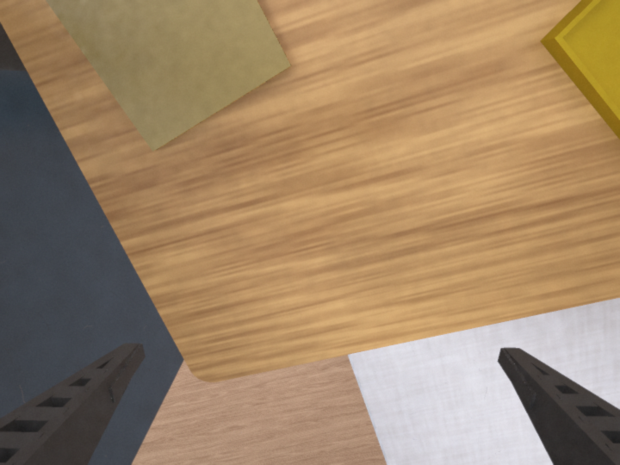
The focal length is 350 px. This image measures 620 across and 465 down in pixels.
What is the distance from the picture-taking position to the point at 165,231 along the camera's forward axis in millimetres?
194

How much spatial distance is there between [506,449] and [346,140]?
9.66 inches

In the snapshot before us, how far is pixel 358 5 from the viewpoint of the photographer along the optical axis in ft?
0.494

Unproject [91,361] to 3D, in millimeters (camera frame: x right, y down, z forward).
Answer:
(-265, 156, 431)

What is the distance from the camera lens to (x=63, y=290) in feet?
1.377

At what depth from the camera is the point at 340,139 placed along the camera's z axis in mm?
172

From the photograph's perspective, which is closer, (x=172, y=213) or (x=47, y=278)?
(x=172, y=213)

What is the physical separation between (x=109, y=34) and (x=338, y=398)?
1167 millimetres

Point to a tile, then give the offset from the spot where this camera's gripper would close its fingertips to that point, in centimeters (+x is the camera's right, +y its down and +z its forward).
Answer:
(174, 56), offset (-6.2, -11.3, 5.2)

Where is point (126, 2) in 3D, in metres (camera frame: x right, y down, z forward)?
(-0.077, -0.097, 0.149)

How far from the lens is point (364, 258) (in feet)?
0.644

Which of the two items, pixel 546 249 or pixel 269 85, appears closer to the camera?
pixel 269 85

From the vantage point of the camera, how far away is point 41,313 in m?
0.386

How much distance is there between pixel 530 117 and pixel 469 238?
0.211 feet

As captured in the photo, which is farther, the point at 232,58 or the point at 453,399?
the point at 453,399

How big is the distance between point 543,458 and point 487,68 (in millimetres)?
267

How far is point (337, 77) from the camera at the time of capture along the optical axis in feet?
0.529

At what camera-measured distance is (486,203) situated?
0.597 feet
